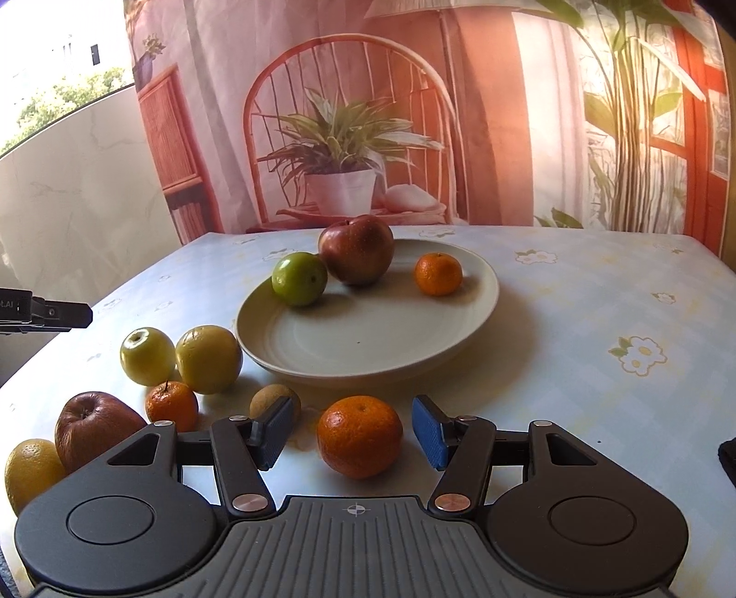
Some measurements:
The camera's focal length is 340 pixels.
**From where this photo was taken, how far away is point (231, 229) in centimeters? No need to be exact.**
76 cm

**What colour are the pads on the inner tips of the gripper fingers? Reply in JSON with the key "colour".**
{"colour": "blue"}

**Which one is closer up, the spot at pixel (209, 359) or the green apple at pixel (299, 278)?**
The spot at pixel (209, 359)

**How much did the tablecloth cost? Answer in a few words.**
Can't tell from the photo

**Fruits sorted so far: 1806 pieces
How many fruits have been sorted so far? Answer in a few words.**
1806 pieces

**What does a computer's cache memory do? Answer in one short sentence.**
It keeps frequently used data close at hand so the processor can reach it faster.

**Given the plate at pixel (368, 340) and the red apple at pixel (356, 248), return the one closer to the camera.**
The plate

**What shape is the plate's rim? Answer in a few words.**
Round

**How far would I have to move to get from the spot at pixel (209, 359) to the green apple at pixel (299, 278) in a straight line in centimeters? No need to be exact.**
11 cm

